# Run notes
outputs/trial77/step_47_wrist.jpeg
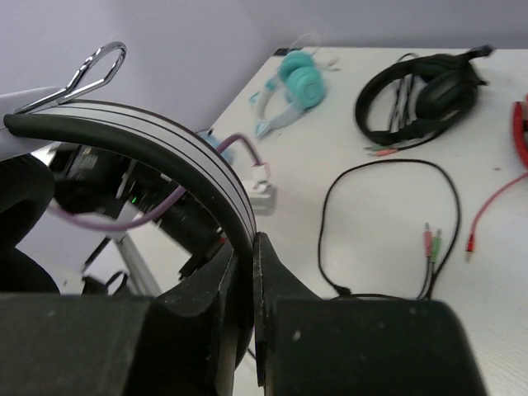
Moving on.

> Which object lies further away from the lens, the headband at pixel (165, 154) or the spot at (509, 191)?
the spot at (509, 191)
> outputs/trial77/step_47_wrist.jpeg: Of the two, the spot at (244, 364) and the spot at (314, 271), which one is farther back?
the spot at (314, 271)
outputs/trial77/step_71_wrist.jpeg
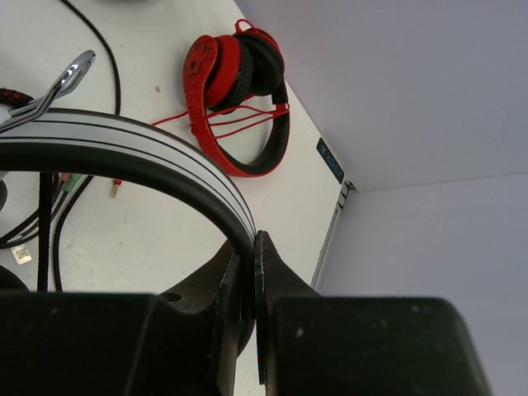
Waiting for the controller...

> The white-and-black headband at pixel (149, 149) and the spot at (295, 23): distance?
471 mm
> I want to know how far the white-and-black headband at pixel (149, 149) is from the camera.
93 mm
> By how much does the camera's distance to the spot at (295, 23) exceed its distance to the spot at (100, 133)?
391 mm
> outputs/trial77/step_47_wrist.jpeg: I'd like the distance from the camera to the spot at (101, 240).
908 mm
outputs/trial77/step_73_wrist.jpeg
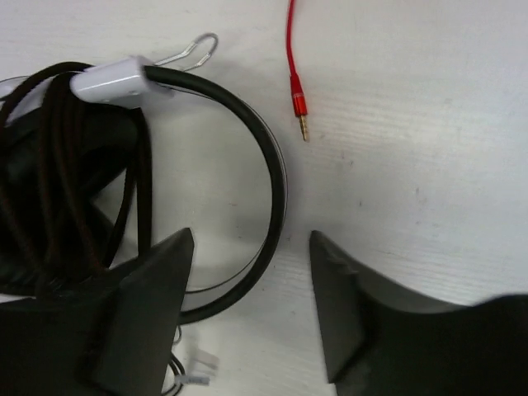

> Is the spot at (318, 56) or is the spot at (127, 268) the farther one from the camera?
the spot at (318, 56)
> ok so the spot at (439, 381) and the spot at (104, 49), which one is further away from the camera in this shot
the spot at (104, 49)
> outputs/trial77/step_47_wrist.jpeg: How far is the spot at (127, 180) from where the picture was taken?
354 mm
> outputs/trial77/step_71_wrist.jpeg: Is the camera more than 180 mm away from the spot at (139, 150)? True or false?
false
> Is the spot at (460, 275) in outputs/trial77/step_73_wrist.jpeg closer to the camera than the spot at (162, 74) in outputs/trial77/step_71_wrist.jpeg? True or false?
true
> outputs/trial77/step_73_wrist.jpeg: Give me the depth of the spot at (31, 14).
236 mm
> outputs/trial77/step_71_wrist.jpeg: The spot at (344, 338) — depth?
32 mm
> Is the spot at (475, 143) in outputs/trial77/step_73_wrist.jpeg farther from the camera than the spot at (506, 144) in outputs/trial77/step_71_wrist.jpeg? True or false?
false
